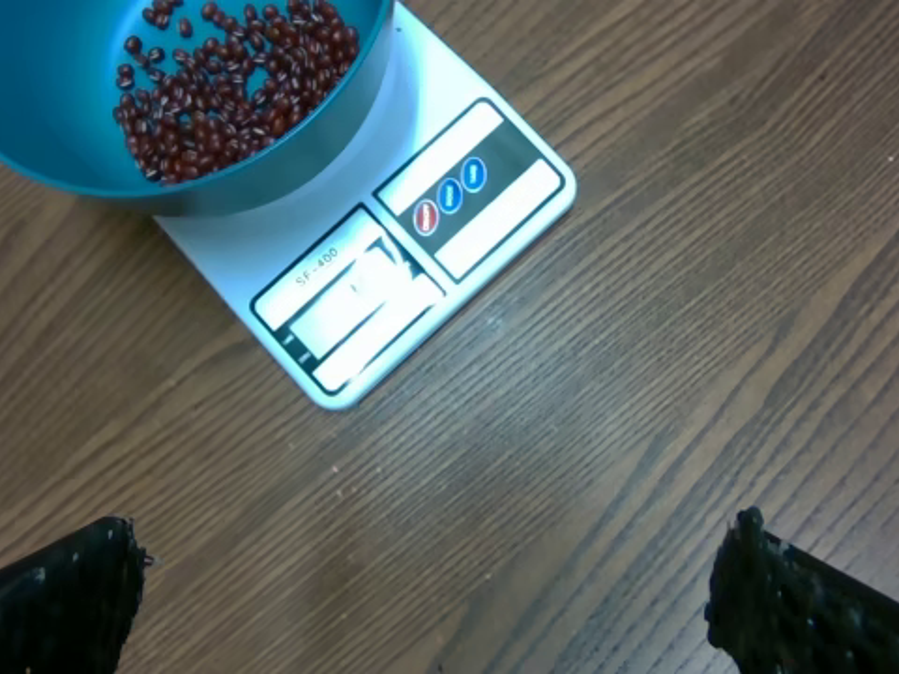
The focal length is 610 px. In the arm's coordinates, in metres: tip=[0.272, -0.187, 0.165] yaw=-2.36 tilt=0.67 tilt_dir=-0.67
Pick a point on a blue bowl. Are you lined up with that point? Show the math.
Blue bowl: pixel (25, 57)
Going straight down, the gripper lands at: (470, 498)
Offset right in the image ≈ -0.172 m
Offset up in the image ≈ 0.168 m
Image right, in the arm's axes = (cos(yaw), sin(yaw)) = (cos(-2.36), sin(-2.36)) = (-0.710, -0.704)
Image up, in the arm's axes = (-sin(yaw), cos(yaw)) = (0.704, -0.710)
Move = offset right × image right + offset up × image up = -0.172 × (-0.710, -0.704) + 0.168 × (0.704, -0.710) = (0.240, 0.002) m
Target = tip + move = (0.272, -0.187) + (0.240, 0.002) = (0.512, -0.185) m
Length of the move = √(0.240² + 0.002²) = 0.240 m
Lined up (within 0.02 m)? 0.240 ≥ 0.02, so no
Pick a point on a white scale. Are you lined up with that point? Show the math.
White scale: pixel (349, 264)
Going straight down, the gripper lands at: (470, 498)
Offset right in the image ≈ -0.052 m
Offset up in the image ≈ 0.098 m
Image right, in the arm's axes = (cos(yaw), sin(yaw)) = (cos(-2.36), sin(-2.36)) = (-0.710, -0.704)
Image up, in the arm's axes = (-sin(yaw), cos(yaw)) = (0.704, -0.710)
Move = offset right × image right + offset up × image up = -0.052 × (-0.710, -0.704) + 0.098 × (0.704, -0.710) = (0.106, -0.033) m
Target = tip + move = (0.272, -0.187) + (0.106, -0.033) = (0.378, -0.220) m
Length of the move = √(0.106² + (-0.033)²) = 0.111 m
Lined up (within 0.02 m)? 0.111 ≥ 0.02, so no
